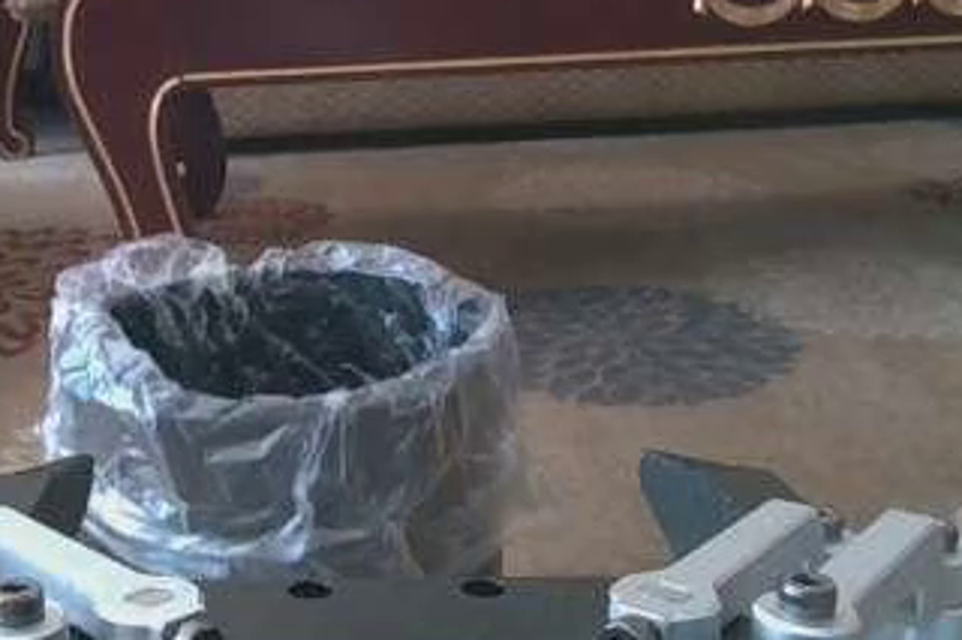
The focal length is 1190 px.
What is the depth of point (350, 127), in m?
2.356
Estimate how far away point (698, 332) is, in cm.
129.5
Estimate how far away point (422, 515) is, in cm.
50.7
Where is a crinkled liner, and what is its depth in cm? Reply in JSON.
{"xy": [395, 476], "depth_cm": 49.6}
